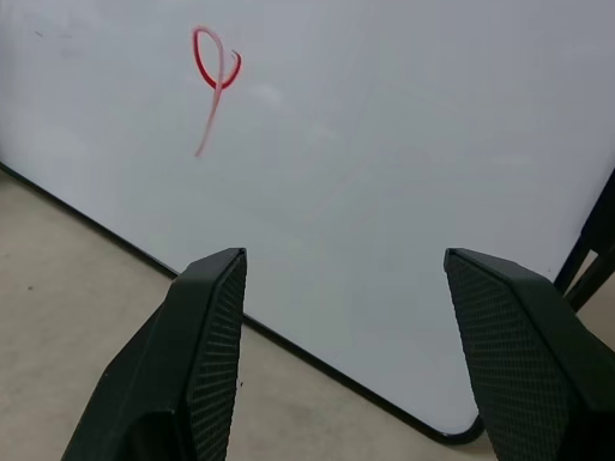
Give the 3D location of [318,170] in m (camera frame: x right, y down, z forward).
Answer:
(0.004, -0.023, 0.177)

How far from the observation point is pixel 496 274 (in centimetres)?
8.1

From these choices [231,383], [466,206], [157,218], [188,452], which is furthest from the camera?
[157,218]

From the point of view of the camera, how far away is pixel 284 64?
0.565ft

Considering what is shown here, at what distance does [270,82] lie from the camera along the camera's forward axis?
0.177 m

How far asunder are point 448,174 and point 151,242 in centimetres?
14.3

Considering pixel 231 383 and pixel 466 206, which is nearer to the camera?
pixel 231 383

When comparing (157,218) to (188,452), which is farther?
(157,218)

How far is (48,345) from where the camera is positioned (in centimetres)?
18.5

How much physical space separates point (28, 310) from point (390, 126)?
16.6 centimetres

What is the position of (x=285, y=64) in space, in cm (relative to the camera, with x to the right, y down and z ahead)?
(-0.8, -6.2, 17.2)

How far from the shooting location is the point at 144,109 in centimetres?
20.6

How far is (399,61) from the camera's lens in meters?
0.154

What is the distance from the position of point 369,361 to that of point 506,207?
7.9 centimetres

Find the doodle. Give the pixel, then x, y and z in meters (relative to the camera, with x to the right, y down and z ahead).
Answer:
(212, 78), at (-0.038, -0.062, 0.188)

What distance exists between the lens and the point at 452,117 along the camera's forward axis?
15.2 cm

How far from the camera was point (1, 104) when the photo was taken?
0.256m

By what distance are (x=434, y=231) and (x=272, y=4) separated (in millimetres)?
100
